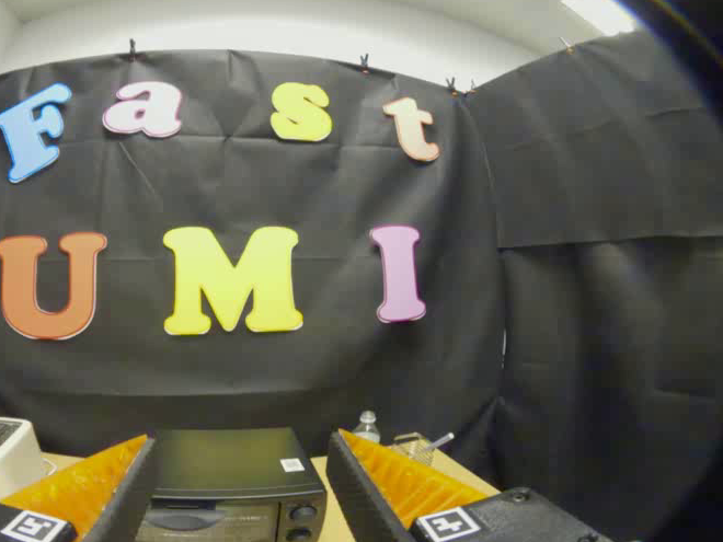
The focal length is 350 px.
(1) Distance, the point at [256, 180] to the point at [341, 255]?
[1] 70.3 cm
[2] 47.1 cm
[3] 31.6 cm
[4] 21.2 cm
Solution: 3
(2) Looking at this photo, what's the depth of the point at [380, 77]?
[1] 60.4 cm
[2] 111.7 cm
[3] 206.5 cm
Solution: 2
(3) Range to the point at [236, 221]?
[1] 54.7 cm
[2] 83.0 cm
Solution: 2
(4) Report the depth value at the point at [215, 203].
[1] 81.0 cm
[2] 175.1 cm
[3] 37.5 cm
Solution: 1
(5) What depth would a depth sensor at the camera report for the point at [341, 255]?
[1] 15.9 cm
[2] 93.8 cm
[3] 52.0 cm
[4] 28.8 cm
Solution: 2
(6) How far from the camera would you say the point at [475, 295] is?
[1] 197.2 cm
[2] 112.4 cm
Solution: 2
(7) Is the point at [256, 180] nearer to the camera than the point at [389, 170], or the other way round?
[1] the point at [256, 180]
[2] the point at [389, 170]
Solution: 1
